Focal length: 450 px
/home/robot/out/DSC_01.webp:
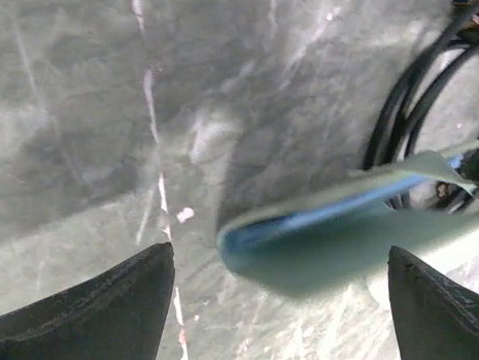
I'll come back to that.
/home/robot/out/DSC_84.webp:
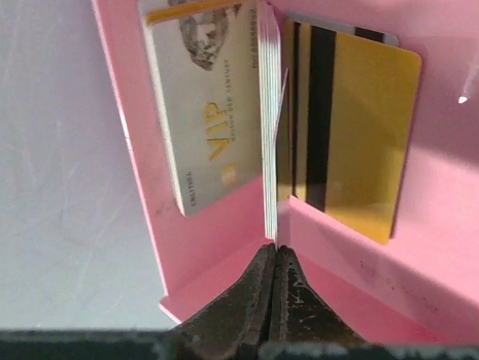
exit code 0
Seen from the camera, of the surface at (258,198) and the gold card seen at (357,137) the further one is the surface at (258,198).
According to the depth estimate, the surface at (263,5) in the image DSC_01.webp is 17.4 centimetres from the camera.
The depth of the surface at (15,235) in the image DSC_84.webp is 20.1 centimetres.
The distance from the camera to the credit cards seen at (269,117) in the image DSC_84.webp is 20.4 centimetres.
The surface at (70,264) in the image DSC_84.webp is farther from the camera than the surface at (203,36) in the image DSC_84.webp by 6.2 centimetres.
